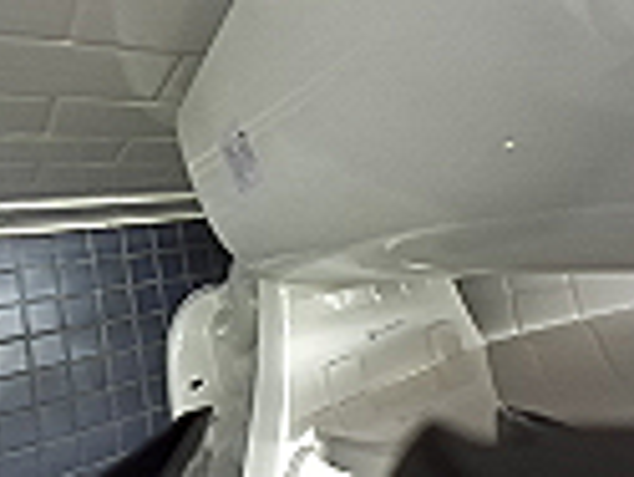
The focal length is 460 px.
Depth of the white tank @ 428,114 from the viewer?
7.0 inches

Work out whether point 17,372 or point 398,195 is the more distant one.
Point 17,372

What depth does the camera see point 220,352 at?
30.3 inches

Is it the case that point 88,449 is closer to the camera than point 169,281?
Yes

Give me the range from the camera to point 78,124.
16.6 inches

